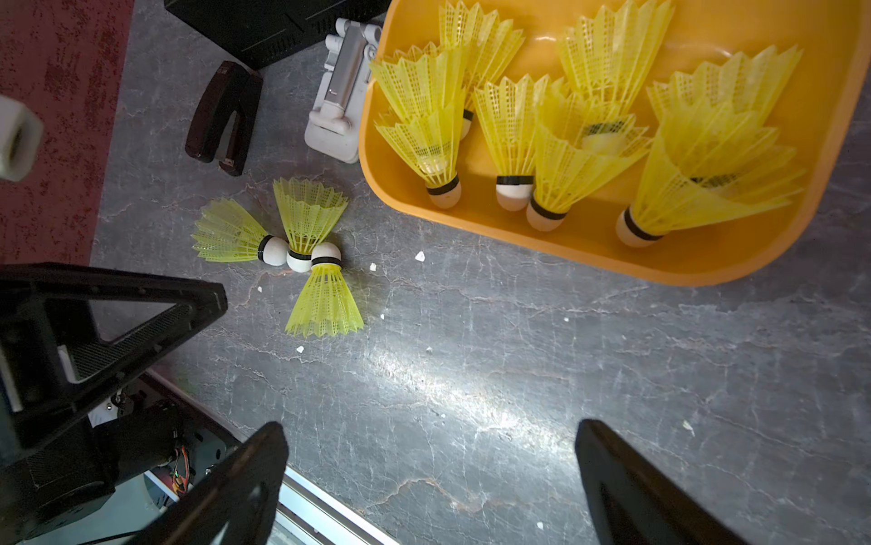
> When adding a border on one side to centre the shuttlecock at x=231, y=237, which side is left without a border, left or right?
Right.
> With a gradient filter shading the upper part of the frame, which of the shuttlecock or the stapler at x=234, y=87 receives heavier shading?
The stapler.
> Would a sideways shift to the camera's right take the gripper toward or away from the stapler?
Away from.
